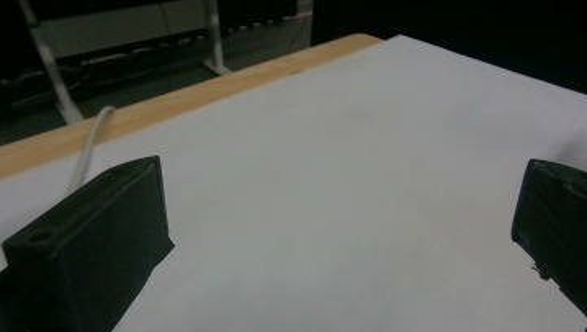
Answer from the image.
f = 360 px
Camera distance of the spot at (535, 66)? 80.2 cm
Please tell me whether the spot at (311, 223) or the spot at (147, 59) is farther from the camera. The spot at (147, 59)
Please report the distance between the lens and the spot at (492, 272). 27.2 cm
Tell me how far it is between the spot at (452, 156) and the spot at (535, 66). 61.6 cm
Which of the spot at (486, 53) and the spot at (452, 156) is at the greater distance from the camera? The spot at (486, 53)
How far off is the spot at (147, 59) from the spot at (492, 272)? 208.3 cm
